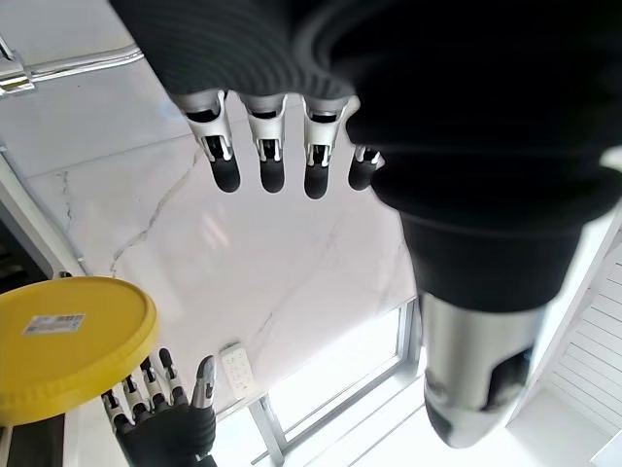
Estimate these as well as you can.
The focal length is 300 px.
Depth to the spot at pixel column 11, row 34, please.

Approximately 16.1 in.

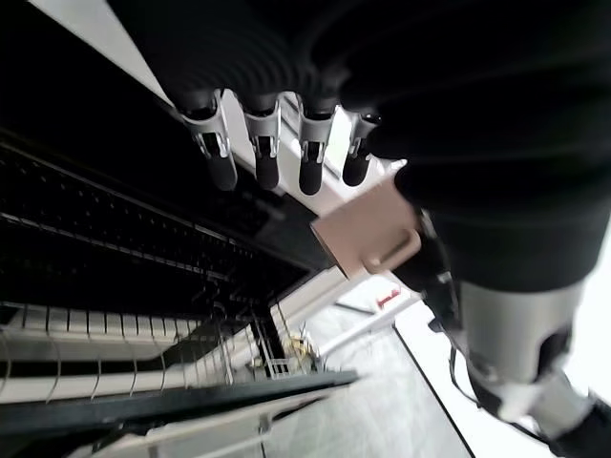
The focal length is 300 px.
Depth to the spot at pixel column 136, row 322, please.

Approximately 20.3 in.

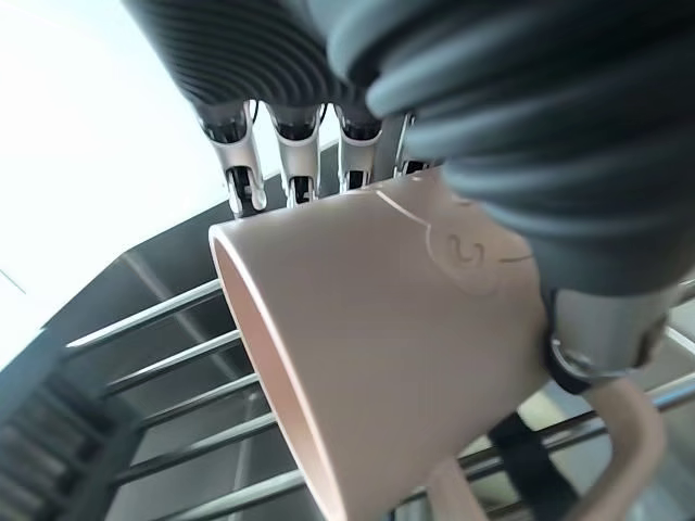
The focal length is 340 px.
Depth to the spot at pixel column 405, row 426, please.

Approximately 3.1 in.

